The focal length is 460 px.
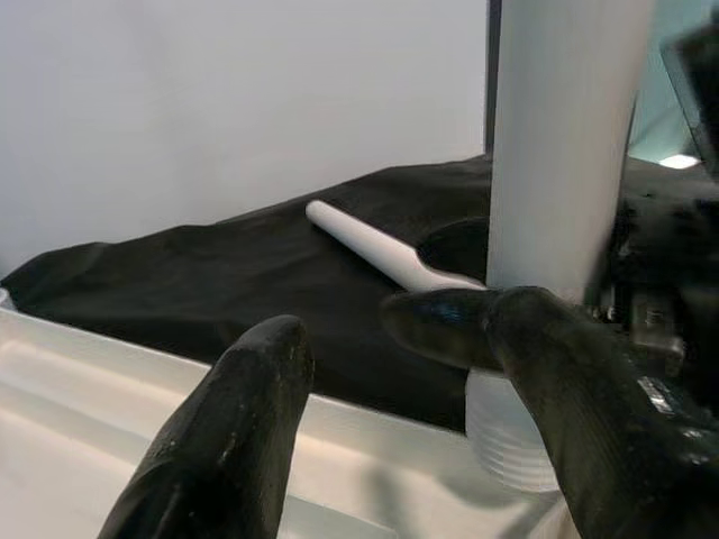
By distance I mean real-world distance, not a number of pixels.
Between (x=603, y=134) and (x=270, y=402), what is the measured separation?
3.53 inches

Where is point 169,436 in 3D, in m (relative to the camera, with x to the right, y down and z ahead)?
(-0.026, 0.022, 0.061)

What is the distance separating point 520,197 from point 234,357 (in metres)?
0.07

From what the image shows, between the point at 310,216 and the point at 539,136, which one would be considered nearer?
the point at 539,136

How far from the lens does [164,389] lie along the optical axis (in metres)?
0.26

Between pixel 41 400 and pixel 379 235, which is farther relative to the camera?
pixel 379 235

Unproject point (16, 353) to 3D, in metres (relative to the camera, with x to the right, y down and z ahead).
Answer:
(-0.233, 0.056, 0.305)

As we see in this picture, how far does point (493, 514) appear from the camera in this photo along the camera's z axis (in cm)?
18.6

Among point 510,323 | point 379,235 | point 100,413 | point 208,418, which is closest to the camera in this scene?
point 208,418

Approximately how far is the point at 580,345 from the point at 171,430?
0.200 feet

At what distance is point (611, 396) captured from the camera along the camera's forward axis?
0.06 metres

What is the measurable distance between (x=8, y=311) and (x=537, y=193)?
36.4cm

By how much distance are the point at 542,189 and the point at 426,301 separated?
4.4 centimetres

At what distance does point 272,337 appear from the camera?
0.283 feet

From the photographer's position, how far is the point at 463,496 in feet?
0.64

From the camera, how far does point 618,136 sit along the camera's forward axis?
10.4cm

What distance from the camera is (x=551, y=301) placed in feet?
0.28

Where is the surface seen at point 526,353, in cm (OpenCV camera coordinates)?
(3.0, 1.5, 8.4)

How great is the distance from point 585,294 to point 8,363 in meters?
0.35

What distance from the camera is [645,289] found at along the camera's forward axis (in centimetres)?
11.6

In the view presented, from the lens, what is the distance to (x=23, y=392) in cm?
28.3

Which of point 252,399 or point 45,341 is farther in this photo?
point 45,341

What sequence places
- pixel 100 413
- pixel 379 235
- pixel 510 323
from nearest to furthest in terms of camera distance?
pixel 510 323 → pixel 100 413 → pixel 379 235
